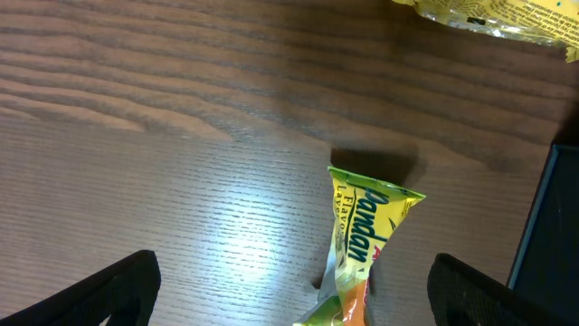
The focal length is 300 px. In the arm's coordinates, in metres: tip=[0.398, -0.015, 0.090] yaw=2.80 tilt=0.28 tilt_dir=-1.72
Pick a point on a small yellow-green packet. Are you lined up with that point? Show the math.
Small yellow-green packet: pixel (373, 203)
Going straight down, the gripper lands at: (298, 187)
Gap right in the picture ≈ 0.042 m
Gap up in the picture ≈ 0.000 m
Picture right, in the arm's axes = (cos(yaw), sin(yaw)) = (cos(2.80), sin(2.80)) = (-0.942, 0.335)
Picture up, in the arm's axes = (-sin(yaw), cos(yaw)) = (-0.335, -0.942)
Move = gap right × picture right + gap up × picture up = 0.042 × (-0.942, 0.335) + 0.000 × (-0.335, -0.942) = (-0.040, 0.014) m
Goal = tip + move = (0.398, -0.015) + (-0.040, 0.014) = (0.358, -0.001) m
Length of the move = √((-0.040)² + 0.014²) = 0.042 m
Lined up (within 0.02 m)? 0.042 ≥ 0.02, so no
